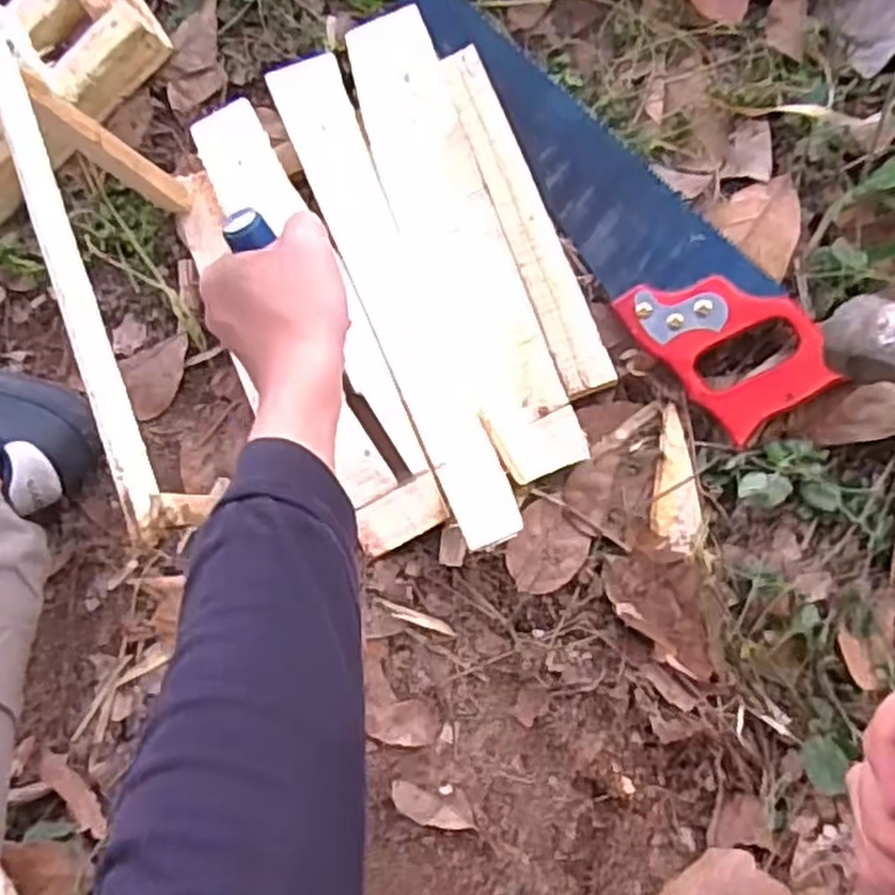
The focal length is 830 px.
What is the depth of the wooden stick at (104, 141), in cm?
51.2
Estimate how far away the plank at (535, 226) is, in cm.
58.9
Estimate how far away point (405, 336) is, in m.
0.594
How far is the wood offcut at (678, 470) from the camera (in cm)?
58.0
